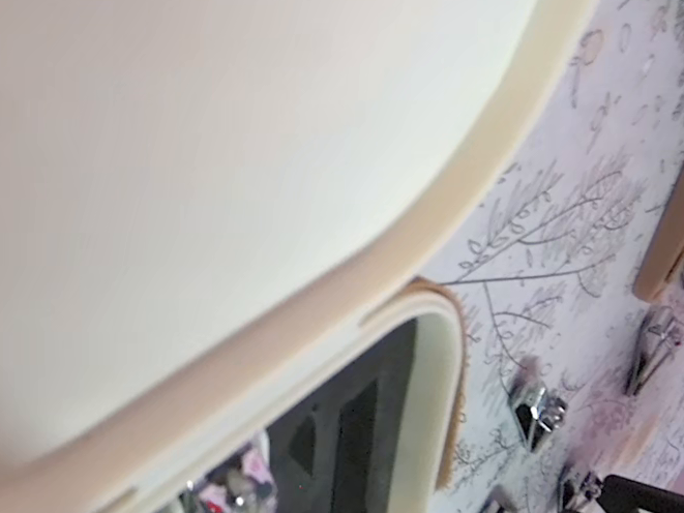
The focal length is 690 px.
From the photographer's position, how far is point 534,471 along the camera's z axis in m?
0.313

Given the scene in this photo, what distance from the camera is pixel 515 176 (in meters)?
0.183

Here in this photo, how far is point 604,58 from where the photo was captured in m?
0.195

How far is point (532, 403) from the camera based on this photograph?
253 millimetres

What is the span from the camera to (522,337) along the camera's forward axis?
23.6cm

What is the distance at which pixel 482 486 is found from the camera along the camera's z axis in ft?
0.886

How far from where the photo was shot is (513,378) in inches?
9.68
